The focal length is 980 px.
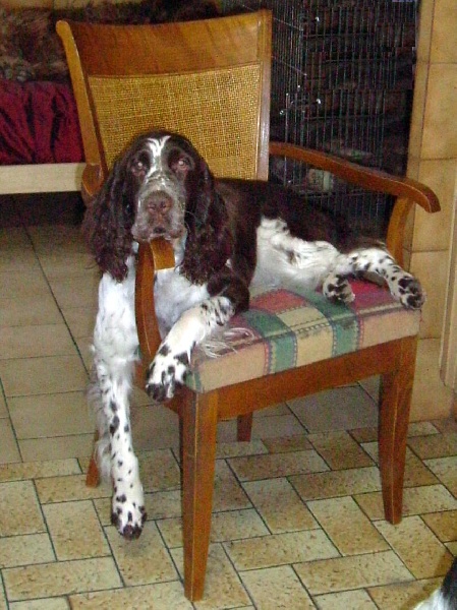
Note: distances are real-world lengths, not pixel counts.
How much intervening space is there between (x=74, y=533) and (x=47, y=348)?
119 centimetres

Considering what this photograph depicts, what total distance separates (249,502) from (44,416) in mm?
785

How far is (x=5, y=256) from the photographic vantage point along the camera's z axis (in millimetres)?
4434

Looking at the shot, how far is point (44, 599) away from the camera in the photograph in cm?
212

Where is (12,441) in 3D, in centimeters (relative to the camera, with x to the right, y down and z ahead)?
(-62, 39, 281)

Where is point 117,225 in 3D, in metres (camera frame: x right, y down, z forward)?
(-0.25, -0.18, 2.18)

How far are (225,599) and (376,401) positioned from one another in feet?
3.76

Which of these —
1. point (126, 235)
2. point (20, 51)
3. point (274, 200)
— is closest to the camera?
point (126, 235)

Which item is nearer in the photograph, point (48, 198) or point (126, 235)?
point (126, 235)

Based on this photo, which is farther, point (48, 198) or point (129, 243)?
point (48, 198)

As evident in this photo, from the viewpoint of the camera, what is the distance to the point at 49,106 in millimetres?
4523

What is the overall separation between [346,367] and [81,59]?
3.23 ft

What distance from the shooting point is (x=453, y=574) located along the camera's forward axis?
1136 millimetres

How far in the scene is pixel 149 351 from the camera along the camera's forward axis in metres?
2.11

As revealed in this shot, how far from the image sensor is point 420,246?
9.12ft

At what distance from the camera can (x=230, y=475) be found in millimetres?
2646

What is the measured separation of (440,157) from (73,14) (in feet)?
10.4

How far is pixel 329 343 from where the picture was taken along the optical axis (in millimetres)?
2160

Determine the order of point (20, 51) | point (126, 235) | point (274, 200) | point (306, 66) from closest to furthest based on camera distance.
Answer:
point (126, 235)
point (274, 200)
point (306, 66)
point (20, 51)

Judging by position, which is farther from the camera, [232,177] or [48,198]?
[48,198]

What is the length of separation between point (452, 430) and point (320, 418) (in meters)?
0.40

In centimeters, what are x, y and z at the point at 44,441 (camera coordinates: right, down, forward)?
(-53, 40, 281)

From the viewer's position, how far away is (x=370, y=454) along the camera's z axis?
2.77 m
